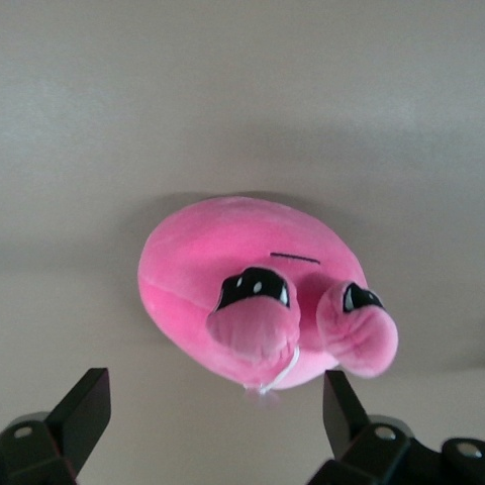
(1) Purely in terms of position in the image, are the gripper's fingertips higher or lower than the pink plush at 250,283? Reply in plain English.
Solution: The gripper's fingertips are lower in the image.
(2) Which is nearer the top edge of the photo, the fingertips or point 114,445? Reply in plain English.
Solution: The fingertips are closer to the top edge than point 114,445.
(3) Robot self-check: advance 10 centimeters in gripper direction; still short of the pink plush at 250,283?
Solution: no
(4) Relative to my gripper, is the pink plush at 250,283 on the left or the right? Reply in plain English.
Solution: Compared with the jaws, the pink plush at 250,283 is off to the right.
